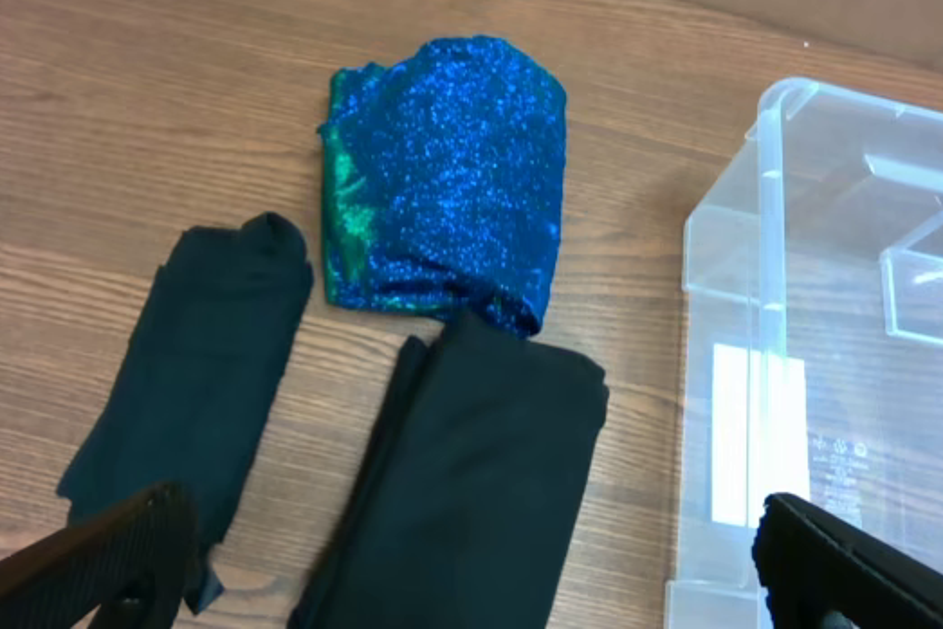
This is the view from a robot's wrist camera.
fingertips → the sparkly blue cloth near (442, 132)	31.8 centimetres
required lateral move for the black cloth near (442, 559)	left
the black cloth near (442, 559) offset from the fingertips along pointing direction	15.2 centimetres
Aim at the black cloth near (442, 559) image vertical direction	down
